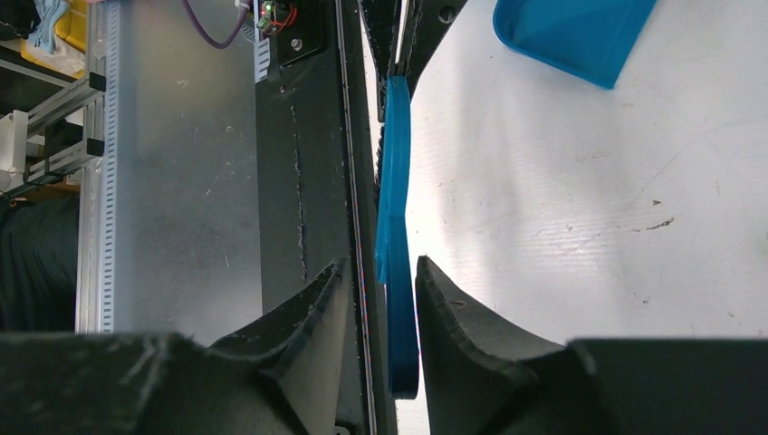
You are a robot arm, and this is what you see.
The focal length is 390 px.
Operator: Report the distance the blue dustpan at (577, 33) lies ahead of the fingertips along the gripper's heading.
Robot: Around 0.236 m
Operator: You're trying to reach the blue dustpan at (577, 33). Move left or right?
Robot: Right
